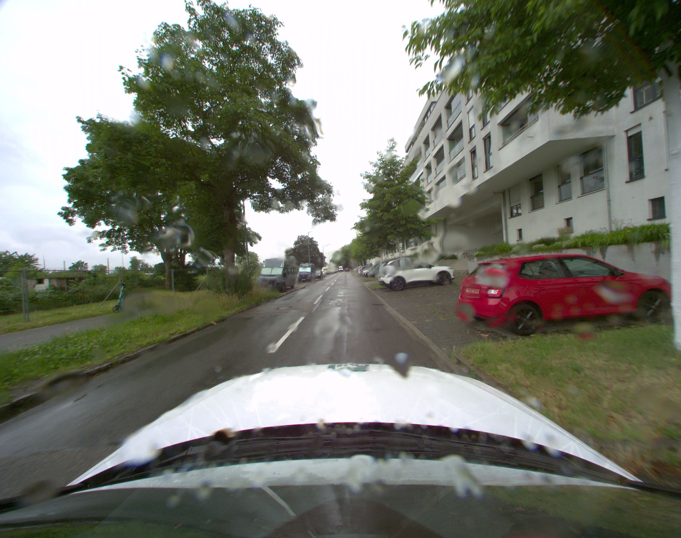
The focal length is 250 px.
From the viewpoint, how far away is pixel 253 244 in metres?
27.9

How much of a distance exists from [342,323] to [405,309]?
277 centimetres

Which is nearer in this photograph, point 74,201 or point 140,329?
point 140,329

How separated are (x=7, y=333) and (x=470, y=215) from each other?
30.1 m

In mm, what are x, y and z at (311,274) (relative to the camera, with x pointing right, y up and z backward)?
(-4615, -938, -34915)

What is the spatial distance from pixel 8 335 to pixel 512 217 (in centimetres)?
2618

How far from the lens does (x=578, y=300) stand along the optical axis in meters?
4.86

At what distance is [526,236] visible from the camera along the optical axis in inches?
718

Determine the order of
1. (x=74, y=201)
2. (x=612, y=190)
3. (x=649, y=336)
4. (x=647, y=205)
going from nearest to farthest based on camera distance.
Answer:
(x=649, y=336)
(x=647, y=205)
(x=612, y=190)
(x=74, y=201)

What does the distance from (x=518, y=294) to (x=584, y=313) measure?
1330 millimetres

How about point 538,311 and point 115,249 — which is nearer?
point 538,311

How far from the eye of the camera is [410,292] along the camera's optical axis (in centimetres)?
1332

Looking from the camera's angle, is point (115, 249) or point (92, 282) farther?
point (115, 249)

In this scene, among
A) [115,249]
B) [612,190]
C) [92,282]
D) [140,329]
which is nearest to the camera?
[140,329]

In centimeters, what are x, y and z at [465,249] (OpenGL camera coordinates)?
(1485, 217, -3136)

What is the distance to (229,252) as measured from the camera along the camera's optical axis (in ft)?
40.5

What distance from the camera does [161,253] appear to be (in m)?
25.4

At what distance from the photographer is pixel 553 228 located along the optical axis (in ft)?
51.9

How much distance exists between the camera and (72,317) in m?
9.30

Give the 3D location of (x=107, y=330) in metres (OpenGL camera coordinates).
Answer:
(-6.05, -1.57, -6.49)

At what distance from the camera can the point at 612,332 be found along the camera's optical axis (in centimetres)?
403

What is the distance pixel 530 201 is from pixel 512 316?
56.0 feet

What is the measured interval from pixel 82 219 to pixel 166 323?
76.8 ft
